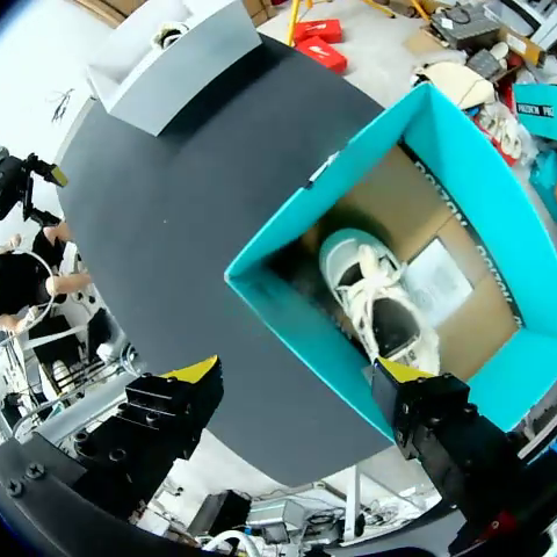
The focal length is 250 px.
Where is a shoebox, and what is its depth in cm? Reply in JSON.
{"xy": [397, 185], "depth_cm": 31.9}
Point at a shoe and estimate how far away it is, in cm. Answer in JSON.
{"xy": [361, 272], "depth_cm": 28.4}
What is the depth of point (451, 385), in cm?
7.4
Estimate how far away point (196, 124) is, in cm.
36.4
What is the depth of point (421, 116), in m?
0.214
